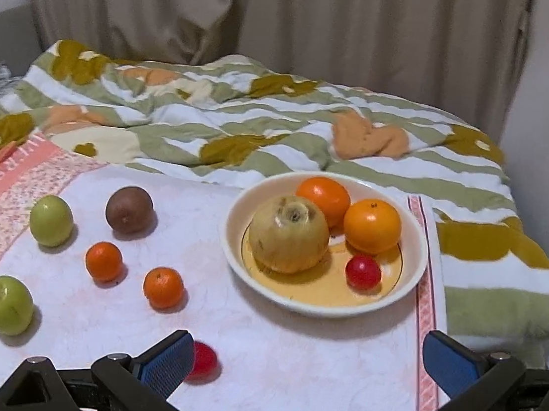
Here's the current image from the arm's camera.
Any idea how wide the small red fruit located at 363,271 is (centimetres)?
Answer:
Around 3.2 cm across.
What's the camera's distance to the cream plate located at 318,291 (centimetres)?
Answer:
The cream plate located at 318,291 sits about 33.5 cm away.
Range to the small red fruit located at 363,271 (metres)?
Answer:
I'd estimate 0.328 m.
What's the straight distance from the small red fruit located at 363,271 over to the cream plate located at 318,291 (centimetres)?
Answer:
I'd say 4.4 cm.
